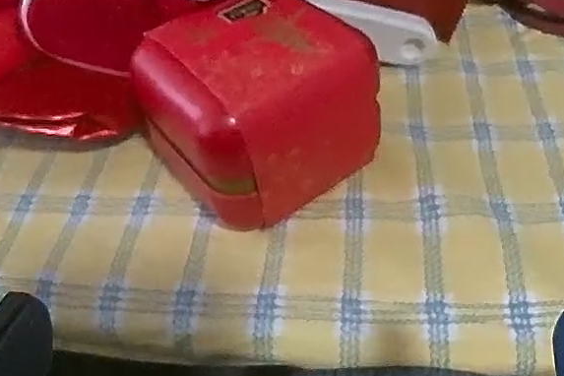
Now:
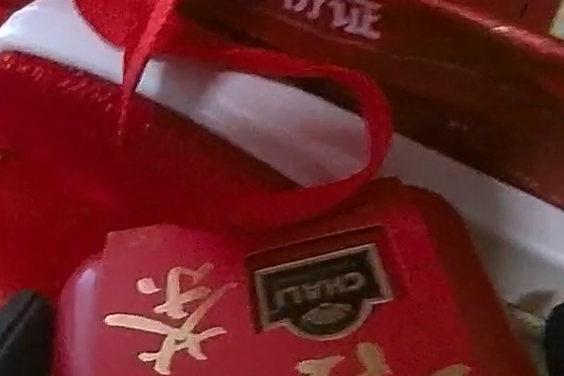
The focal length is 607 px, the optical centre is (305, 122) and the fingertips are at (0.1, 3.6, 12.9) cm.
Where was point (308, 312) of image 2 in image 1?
[245, 15]
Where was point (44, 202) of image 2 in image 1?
[63, 79]
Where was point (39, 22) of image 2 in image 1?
out of view
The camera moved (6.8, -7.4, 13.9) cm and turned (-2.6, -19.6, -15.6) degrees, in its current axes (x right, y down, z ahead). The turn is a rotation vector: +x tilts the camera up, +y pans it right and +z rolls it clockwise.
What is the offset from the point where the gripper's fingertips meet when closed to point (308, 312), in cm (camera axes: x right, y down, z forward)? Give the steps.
Same point in image 1: (245, 15)
Lens distortion: small
With the camera's turn undone = (245, 15) rotated by (2.6, 19.6, 15.6) degrees = (491, -1)
Parallax in y = -1 - 312 = -313 px
Pixels from centre = -1 - 122 = -123 px
Depth = (focal length * move down - pixels from centre * move ahead) / parallax = (607 * (-7.4) - (-123) * 13.9) / (-313) = (-4491.8 - (-1709.7)) / (-313) = -2782.1 / (-313) = 8.9 cm
Right of the camera = (x - centre x) * depth / focal length = (308 - 305) * 8.9 / 607 = 0.0 cm
Down from the camera = (y - centre y) * depth / focal length = (312 - 122) * 8.9 / 607 = 2.8 cm
From the fingertips = (right, down, depth) - fingertips = (0.0, 2.8, 8.9) - (0.1, 3.6, 12.9) = (-0.1, -0.8, -4.0) cm
If I closed now, would that point be between the fingertips? maybe
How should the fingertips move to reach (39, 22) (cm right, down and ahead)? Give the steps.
Same point in image 1: out of view, so can't triangulate
Depth by eye: about 13.5 cm
Right of the camera: about -6.4 cm
Down from the camera: about -2.4 cm
From the fingertips = (right, down, depth) - fingertips = (-6.4, -2.4, 13.5) - (0.1, 3.6, 12.9) = (-6.5, -6.0, 0.6) cm
If I closed now, would that point be between the fingertips? no
